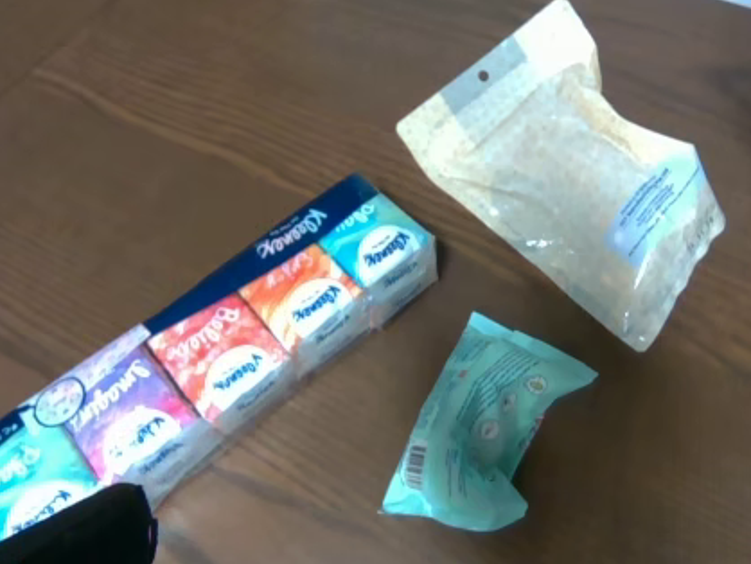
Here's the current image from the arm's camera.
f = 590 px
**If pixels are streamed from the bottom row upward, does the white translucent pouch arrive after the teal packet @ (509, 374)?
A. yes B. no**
A. yes

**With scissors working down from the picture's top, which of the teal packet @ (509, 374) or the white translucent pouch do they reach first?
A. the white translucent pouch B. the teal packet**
A. the white translucent pouch

